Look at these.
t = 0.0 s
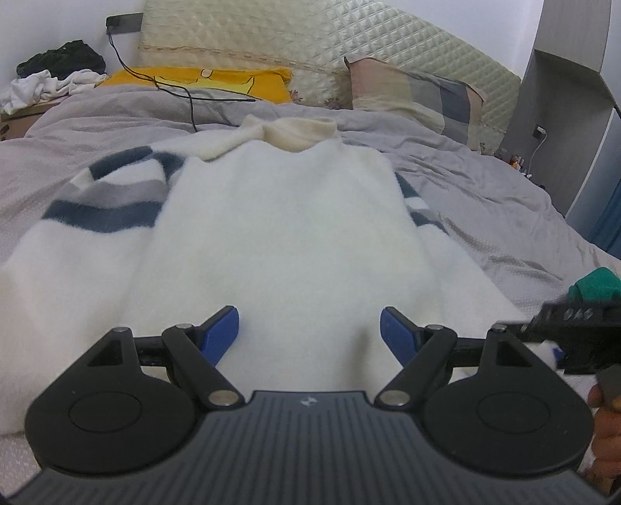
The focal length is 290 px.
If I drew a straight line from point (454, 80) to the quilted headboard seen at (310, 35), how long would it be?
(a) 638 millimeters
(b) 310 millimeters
a
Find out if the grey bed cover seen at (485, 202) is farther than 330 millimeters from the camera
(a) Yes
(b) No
a
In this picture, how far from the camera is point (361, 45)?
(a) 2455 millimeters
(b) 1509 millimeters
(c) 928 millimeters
c
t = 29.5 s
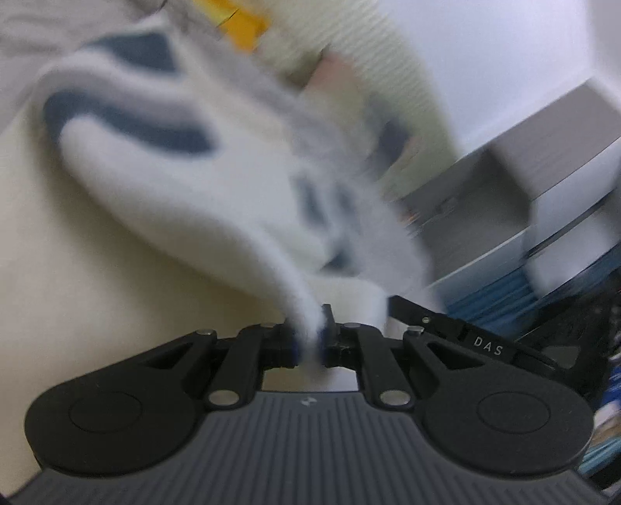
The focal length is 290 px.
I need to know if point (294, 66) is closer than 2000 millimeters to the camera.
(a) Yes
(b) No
a
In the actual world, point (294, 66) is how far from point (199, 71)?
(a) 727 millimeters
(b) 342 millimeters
a
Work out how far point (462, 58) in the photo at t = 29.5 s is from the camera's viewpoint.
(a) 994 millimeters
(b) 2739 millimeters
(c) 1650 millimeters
a
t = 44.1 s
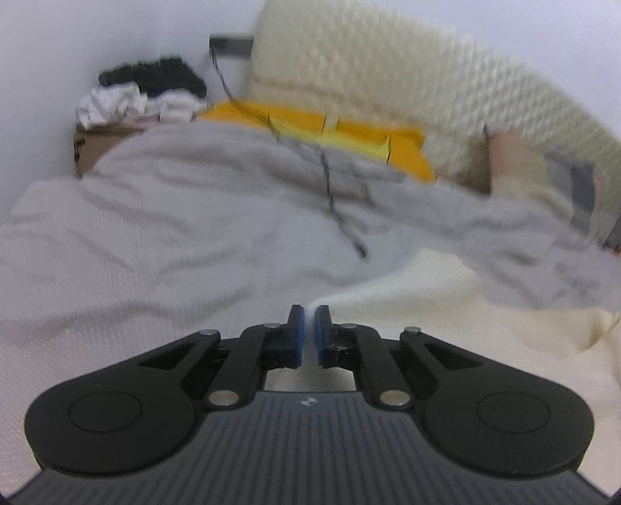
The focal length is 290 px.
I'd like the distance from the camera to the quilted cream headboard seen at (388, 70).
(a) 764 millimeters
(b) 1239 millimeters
a
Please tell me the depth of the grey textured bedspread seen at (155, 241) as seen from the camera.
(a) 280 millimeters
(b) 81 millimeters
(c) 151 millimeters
a
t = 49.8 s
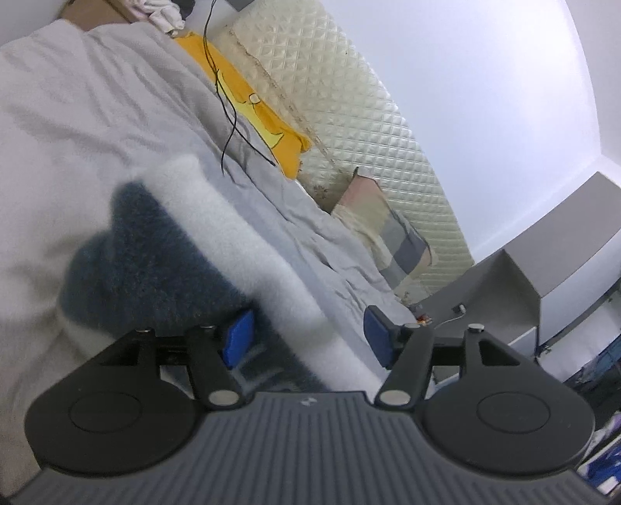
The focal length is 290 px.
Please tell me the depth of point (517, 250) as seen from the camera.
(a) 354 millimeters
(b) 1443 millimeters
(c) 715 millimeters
b
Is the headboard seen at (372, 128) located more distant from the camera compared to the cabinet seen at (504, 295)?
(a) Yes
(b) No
b
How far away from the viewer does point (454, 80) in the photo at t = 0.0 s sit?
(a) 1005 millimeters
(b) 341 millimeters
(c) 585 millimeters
a
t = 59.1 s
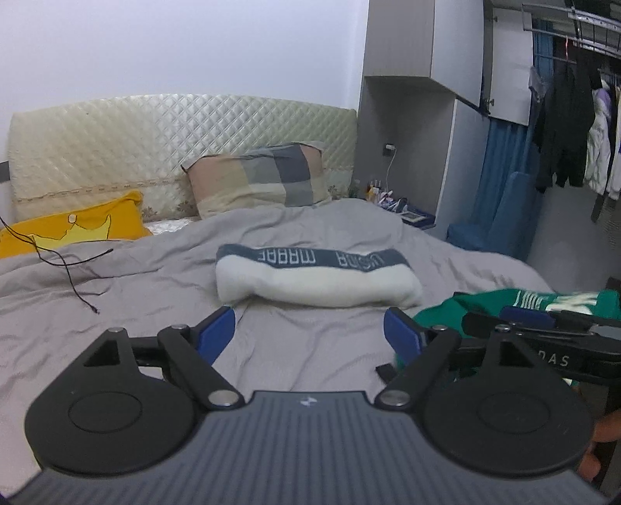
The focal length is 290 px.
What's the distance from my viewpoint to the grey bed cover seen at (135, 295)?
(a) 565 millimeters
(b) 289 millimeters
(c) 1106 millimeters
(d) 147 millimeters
a
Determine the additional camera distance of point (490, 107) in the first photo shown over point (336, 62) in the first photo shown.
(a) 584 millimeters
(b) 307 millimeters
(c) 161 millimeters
c
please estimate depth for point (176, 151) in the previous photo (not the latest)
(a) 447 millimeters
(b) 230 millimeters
a
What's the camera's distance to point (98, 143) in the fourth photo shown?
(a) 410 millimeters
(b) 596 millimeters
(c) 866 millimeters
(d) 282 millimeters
d
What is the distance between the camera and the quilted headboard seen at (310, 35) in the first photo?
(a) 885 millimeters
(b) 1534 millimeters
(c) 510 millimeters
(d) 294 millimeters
a
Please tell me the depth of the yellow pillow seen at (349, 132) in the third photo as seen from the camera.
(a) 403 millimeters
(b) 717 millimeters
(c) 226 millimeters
b
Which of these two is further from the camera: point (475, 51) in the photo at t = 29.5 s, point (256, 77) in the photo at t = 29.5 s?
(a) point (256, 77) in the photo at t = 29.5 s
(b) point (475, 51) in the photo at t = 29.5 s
b
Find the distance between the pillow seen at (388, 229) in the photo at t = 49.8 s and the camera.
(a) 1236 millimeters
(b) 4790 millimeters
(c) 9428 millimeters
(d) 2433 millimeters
a
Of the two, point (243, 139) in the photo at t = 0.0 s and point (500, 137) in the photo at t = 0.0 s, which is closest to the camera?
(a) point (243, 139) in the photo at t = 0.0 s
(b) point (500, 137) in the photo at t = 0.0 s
a
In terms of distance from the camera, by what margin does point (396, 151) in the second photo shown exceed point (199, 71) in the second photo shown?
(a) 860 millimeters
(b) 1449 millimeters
a
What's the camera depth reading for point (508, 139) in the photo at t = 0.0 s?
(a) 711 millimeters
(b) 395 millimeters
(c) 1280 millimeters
c
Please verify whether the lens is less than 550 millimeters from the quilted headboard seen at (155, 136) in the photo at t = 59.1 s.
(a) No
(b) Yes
a
